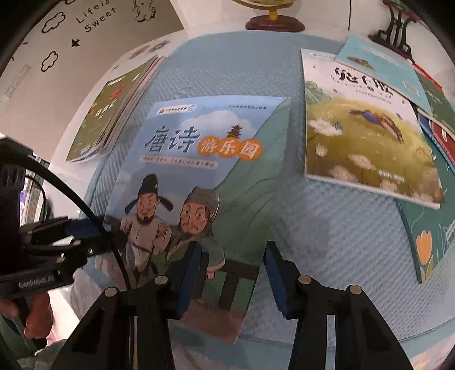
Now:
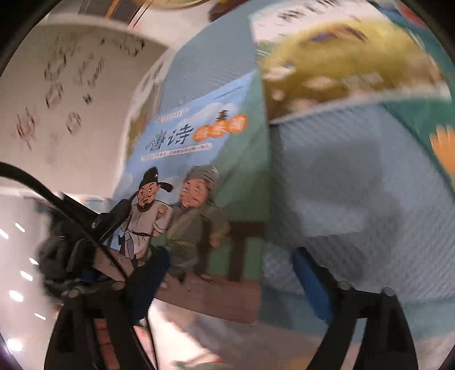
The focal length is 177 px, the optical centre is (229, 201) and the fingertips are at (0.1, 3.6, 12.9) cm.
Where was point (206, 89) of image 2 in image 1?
[220, 90]
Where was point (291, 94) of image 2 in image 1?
[333, 156]
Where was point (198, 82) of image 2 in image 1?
[212, 78]
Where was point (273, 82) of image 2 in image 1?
[319, 134]
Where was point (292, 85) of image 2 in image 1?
[336, 148]
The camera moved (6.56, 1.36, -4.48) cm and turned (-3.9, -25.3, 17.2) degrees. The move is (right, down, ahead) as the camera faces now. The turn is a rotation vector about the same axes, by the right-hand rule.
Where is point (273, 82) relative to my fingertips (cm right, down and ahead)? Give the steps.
Same point in image 1: (319, 134)
Lens distortion: noticeable, but triangulation still works here
Corrected for the turn = (319, 134) rotated by (3.9, 25.3, -17.2) degrees = (419, 38)
Shift in x = 419 − 273 = 146 px
Pixels from centre = 419 − 229 = 190 px
Depth = (focal length × move right − pixels from centre × move ahead) / shift = (177 × 6.56 − 190 × (-4.48)) / 146 = (1161.12 − (-851.2)) / 146 = 2012.32 / 146 = 13.8 cm
Right of the camera ≈ 4.3 cm
Down from the camera ≈ -11.5 cm
Offset = (right, down, depth) − fingertips = (4.3, -11.5, 13.8) − (0.1, 3.6, 12.9) = (4.2, -15.1, 0.9) cm
Between the fingers? no
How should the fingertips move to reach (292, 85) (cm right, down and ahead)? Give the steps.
Same point in image 1: (336, 148)
Lens distortion: too large to triangulate
Depth ≈ 12.0 cm
Right of the camera ≈ 5.4 cm
Down from the camera ≈ -9.9 cm
Offset = (right, down, depth) − fingertips = (5.4, -9.9, 12.0) − (0.1, 3.6, 12.9) = (5.3, -13.5, -0.9) cm
Between the fingers? no
